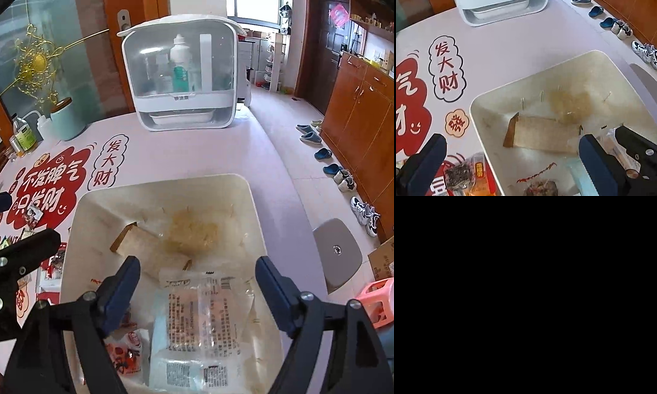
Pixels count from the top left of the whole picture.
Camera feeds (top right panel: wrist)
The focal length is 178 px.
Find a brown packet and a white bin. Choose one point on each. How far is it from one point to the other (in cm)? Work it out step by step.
Brown packet: at (541, 135), depth ~ 28.0 cm
White bin: at (489, 100), depth ~ 25.9 cm
Difference across the image ~ 10.0 cm
Depth difference = 28.0 - 25.9 = 2.1 cm
Total distance = sqrt(difference across the image**2 + depth difference**2) = sqrt(10.0**2 + 2.1**2) = 10.2 cm
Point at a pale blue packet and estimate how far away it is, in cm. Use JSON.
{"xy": [587, 192], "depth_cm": 21.4}
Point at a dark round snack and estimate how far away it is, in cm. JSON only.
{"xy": [542, 192], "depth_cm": 21.6}
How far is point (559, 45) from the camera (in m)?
0.404
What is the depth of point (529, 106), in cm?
31.6
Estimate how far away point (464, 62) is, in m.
0.396
